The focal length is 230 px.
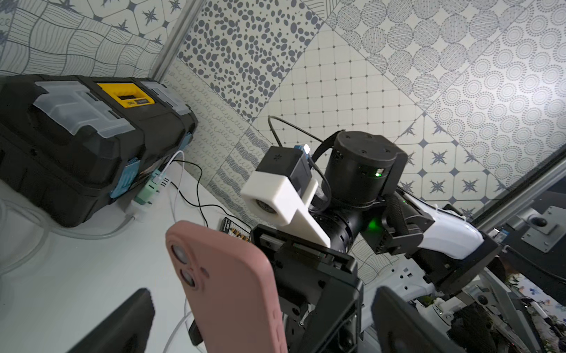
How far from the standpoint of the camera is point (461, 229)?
0.383m

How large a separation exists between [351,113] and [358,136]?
19.03 inches

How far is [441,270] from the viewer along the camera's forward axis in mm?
447

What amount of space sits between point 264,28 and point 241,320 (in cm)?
73.5

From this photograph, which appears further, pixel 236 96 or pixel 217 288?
pixel 236 96

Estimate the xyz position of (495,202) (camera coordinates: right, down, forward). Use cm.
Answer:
(60.1, 6.7, 72.7)

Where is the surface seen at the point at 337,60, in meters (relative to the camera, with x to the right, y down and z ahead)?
(0.151, -0.310, 0.670)

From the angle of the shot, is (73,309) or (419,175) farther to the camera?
(419,175)

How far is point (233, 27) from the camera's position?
691 millimetres

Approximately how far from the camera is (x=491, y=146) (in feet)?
2.262

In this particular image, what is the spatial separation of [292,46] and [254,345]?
0.704 metres

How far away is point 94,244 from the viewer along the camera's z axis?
0.411m

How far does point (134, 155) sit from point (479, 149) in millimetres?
864

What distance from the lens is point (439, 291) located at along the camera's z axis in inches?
17.86

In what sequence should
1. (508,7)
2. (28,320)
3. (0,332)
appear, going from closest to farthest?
(0,332), (28,320), (508,7)

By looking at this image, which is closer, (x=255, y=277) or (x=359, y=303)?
(x=255, y=277)

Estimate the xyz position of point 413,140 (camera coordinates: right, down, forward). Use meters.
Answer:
(0.370, -0.098, 0.703)

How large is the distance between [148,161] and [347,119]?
54.2 cm

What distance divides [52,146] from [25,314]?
220 millimetres

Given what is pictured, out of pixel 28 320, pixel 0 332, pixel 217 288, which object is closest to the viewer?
pixel 217 288

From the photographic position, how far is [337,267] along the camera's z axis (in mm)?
189

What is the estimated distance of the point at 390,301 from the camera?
0.305 feet

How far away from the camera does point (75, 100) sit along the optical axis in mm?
361
